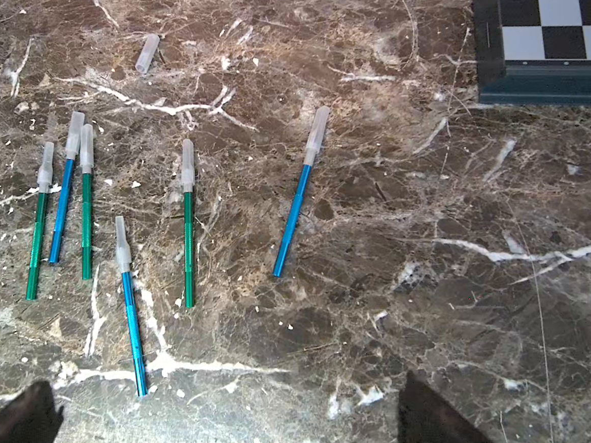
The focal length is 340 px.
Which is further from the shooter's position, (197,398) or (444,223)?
(444,223)

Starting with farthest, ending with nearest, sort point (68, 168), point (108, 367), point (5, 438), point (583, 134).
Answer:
point (583, 134) > point (68, 168) > point (108, 367) > point (5, 438)

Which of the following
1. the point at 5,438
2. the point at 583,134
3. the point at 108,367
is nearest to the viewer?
the point at 5,438

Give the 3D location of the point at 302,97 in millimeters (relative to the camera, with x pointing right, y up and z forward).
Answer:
(4, 110, 327)

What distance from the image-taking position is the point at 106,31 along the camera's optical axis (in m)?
0.333

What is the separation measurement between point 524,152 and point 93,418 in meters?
0.410

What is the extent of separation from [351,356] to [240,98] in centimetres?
23.2

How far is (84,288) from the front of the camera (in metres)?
0.279

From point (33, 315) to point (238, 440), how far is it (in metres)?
0.205

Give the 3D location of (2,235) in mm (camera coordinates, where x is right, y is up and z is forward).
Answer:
(-286, -14, 282)

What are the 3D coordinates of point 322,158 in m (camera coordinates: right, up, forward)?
(0.021, 0.053, 0.316)

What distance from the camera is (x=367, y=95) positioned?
330 mm

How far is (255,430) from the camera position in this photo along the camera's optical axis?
0.879 ft

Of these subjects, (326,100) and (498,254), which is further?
(326,100)

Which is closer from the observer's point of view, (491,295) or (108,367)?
(108,367)

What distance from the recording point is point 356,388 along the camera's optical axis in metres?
0.279

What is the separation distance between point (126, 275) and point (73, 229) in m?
0.074

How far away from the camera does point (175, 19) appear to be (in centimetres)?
33.9

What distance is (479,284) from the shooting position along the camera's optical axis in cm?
30.1

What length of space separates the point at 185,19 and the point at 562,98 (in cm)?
34.7

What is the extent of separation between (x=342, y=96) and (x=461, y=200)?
0.130m

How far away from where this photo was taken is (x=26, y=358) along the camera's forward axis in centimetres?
26.4

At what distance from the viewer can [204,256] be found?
0.292 m
